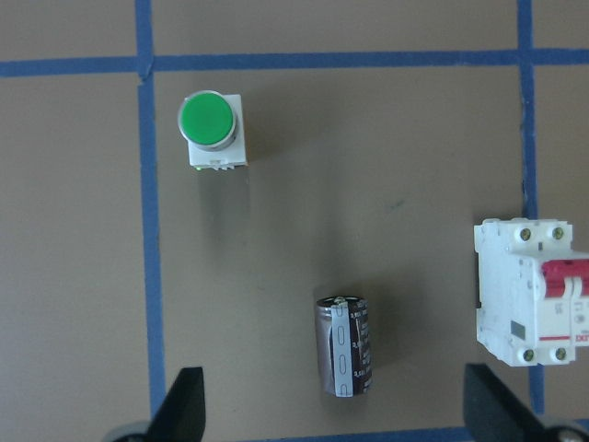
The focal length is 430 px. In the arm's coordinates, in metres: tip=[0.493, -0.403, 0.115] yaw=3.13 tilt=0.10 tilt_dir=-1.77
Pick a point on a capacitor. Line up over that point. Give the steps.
Capacitor: at (344, 358)
Where the gripper would land: (315, 316)
Gap right in the picture ≈ 0.016 m
Gap up in the picture ≈ -0.023 m
Picture right, in the arm's axes = (cos(yaw), sin(yaw)) = (cos(3.13), sin(3.13)) = (-1.000, 0.012)
Picture up, in the arm's axes = (-sin(yaw), cos(yaw)) = (-0.012, -1.000)
Move = gap right × picture right + gap up × picture up = 0.016 × (-1.000, 0.012) + (-0.023) × (-0.012, -1.000) = (-0.016, 0.023) m
Target = tip + move = (0.493, -0.403) + (-0.016, 0.023) = (0.477, -0.380) m
Length of the move = √((-0.016)² + 0.023²) = 0.028 m
Lined up before moving (within 0.02 m)? 0.028 ≥ 0.02, so no
